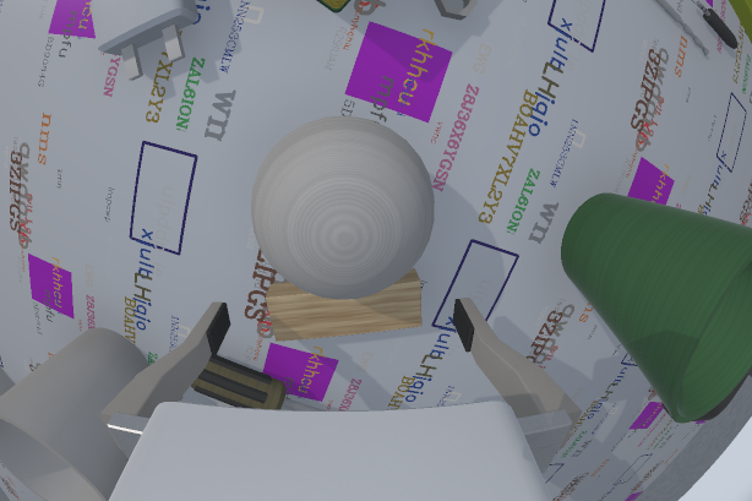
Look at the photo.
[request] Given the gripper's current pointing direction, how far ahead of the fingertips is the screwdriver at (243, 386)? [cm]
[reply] About 1.0 cm along the axis.
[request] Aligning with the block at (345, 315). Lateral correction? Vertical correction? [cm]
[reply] It needs 0.2 cm right and 1.2 cm down.
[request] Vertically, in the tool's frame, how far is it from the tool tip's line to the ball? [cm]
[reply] Nudge it 5.5 cm up.
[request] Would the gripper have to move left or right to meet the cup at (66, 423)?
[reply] The answer is left.
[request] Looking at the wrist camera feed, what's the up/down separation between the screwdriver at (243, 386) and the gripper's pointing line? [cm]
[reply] That's 5.4 cm down, gripper frame.
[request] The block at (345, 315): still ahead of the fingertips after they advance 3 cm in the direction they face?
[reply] no
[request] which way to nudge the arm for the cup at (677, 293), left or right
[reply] Right for the cup at (677, 293).
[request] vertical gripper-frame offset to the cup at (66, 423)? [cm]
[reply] Approximately 3.5 cm down.
